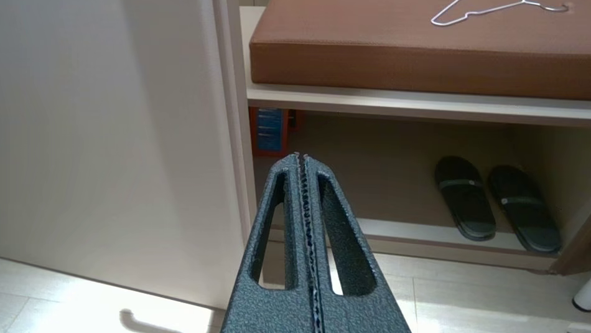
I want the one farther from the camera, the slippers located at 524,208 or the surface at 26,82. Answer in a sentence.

The slippers located at 524,208 are more distant.

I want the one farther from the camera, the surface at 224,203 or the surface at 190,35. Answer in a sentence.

The surface at 224,203 is more distant.

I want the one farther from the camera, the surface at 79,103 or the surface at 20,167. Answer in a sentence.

The surface at 20,167 is more distant.

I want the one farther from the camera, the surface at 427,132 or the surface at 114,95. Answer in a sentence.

The surface at 427,132 is more distant.

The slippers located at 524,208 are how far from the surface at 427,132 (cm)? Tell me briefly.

Close to 36.5 centimetres.

